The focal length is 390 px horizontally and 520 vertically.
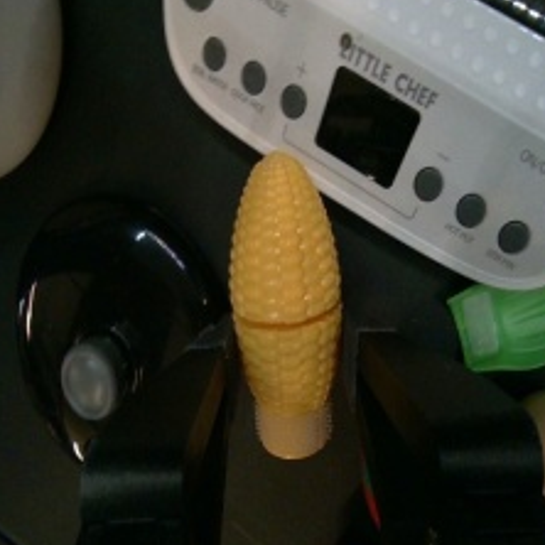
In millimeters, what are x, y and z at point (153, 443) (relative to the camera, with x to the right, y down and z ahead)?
(-23, 25, 74)

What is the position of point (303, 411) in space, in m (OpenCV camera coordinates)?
(0.010, 0.033, 0.122)

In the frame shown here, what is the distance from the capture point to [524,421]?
2.91 inches

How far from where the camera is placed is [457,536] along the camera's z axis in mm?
68

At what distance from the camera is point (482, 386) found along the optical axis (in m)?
0.084

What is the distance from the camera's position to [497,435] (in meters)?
0.072

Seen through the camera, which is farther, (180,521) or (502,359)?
(502,359)

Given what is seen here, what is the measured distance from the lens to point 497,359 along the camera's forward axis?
0.458 ft

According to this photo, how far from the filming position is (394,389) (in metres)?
0.091

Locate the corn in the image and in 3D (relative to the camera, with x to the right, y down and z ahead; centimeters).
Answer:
(281, 288), at (0.2, 0.3, 11.2)

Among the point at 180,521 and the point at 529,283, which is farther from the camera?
the point at 529,283

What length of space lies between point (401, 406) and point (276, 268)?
45mm

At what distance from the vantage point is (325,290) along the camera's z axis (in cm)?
11.6

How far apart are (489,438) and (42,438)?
242mm

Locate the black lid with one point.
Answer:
[106,313]

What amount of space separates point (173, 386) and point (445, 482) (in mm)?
61

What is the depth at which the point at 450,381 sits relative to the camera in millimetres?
87
